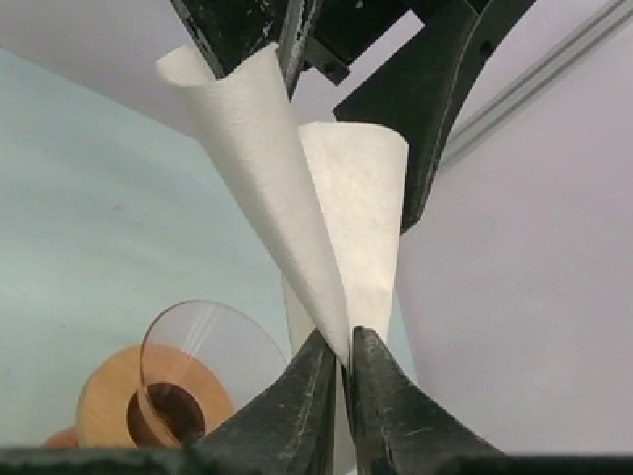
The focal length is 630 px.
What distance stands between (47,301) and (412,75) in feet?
1.533

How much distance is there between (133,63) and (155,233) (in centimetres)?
24.7

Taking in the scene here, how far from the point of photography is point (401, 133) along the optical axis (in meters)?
0.235

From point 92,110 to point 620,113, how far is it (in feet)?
2.152

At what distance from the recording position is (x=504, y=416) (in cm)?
77.6

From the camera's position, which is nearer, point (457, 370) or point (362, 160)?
point (362, 160)

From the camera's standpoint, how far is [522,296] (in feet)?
2.672

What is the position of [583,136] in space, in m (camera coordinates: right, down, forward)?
(0.354, -0.133, 0.825)

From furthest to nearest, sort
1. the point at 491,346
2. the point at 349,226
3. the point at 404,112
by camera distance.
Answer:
the point at 491,346, the point at 404,112, the point at 349,226

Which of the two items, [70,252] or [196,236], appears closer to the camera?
[70,252]

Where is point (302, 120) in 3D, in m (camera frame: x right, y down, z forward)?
(-0.019, -0.169, 0.934)

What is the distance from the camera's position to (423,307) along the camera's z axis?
94.2 centimetres

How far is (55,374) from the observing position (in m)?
0.555

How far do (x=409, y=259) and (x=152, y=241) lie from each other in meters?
0.437

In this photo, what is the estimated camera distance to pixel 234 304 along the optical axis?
746 mm

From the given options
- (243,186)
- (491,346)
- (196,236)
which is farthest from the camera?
(491,346)

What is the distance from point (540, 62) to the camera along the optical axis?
89.8 centimetres

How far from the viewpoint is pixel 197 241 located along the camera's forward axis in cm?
76.5

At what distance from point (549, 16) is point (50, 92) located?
642mm

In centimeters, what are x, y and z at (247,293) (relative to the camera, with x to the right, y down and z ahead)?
(-8.3, 6.8, 77.1)

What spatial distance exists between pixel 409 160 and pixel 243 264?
22.85 inches

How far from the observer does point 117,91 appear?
85.9 cm
